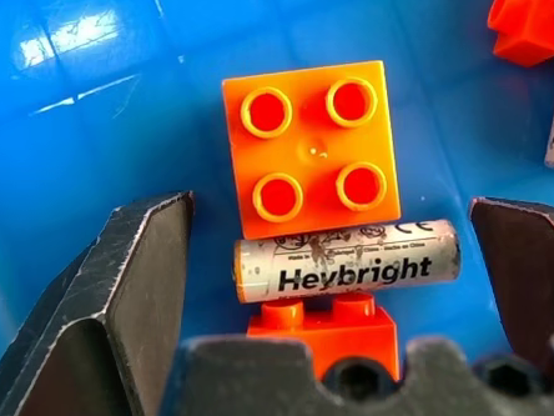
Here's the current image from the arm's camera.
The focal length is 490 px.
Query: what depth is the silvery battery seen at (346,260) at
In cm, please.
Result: 10.1 centimetres.
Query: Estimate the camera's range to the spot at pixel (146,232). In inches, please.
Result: 3.2 inches.
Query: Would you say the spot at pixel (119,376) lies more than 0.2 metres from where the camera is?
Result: No.
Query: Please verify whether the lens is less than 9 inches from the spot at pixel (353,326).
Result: Yes.
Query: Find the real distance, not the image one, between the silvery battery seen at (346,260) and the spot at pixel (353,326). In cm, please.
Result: 1.4 centimetres.
